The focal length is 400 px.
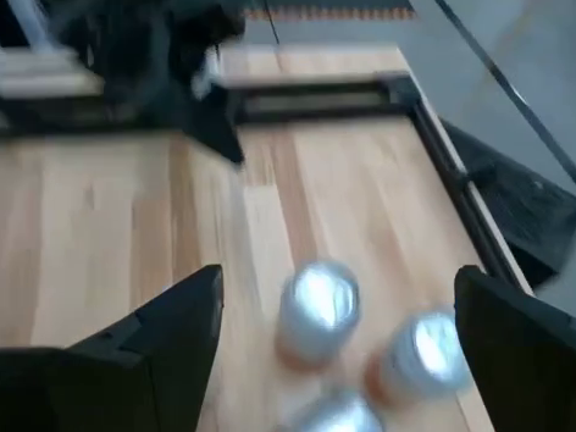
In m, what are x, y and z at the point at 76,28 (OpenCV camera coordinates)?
(-0.137, -0.122, 0.259)

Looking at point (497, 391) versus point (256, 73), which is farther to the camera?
point (256, 73)

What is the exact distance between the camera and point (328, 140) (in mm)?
562

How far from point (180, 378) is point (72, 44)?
266 millimetres

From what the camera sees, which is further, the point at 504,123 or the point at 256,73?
the point at 504,123

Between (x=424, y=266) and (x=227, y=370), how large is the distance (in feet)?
0.781

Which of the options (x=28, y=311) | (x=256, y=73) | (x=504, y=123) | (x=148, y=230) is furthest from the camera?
(x=504, y=123)

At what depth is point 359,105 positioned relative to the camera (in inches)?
23.14

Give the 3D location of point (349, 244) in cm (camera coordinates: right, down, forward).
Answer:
(7.3, 3.4, 45.9)

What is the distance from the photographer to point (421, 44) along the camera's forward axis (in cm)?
241.1

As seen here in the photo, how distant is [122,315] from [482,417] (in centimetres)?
35.3

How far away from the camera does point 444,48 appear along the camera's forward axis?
95.20 inches

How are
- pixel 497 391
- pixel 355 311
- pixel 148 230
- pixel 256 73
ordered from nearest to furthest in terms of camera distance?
pixel 497 391 → pixel 355 311 → pixel 148 230 → pixel 256 73

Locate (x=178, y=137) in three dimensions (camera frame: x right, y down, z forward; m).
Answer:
(-0.146, -0.106, 0.534)

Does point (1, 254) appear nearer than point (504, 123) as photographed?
Yes

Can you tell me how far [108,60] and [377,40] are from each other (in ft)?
7.984

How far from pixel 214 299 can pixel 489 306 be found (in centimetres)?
6.2

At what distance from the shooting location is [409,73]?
25.93 inches

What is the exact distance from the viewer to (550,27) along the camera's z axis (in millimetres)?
2681

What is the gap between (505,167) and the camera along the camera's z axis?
36.23 inches

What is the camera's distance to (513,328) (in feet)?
0.249

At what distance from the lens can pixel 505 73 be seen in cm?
230.7

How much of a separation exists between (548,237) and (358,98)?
0.546 meters
